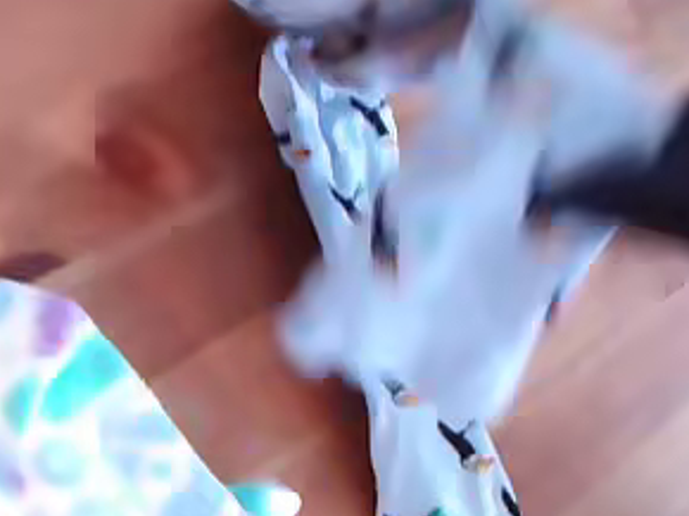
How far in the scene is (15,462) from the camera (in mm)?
269

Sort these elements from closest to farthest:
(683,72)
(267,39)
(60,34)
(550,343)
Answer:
(60,34) < (267,39) < (550,343) < (683,72)

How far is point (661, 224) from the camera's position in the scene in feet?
0.87

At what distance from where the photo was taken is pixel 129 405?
0.29 m

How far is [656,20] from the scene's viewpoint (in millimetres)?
539

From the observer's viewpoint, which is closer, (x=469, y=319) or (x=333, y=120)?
(x=469, y=319)

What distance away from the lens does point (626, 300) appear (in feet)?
1.61

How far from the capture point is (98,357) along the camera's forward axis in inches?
11.17

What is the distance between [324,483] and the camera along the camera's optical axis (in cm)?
38.1

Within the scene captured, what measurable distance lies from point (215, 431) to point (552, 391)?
162 mm

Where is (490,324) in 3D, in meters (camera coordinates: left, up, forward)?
(-0.039, -0.018, 0.288)

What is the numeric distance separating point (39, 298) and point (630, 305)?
0.30 m

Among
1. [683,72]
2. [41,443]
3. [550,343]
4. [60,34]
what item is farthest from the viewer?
[683,72]

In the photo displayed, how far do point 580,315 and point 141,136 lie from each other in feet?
0.70

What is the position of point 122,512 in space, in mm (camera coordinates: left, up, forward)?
(60, -69, 283)

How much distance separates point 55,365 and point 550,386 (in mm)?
246

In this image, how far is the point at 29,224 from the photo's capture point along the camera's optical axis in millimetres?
335

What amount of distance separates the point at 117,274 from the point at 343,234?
0.08 meters

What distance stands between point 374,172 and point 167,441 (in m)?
0.14

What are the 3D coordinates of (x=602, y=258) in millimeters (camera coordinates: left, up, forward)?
(-113, -1, 487)

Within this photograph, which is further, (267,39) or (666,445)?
(666,445)

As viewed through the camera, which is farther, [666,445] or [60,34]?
[666,445]

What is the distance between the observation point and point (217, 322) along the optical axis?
0.37 metres
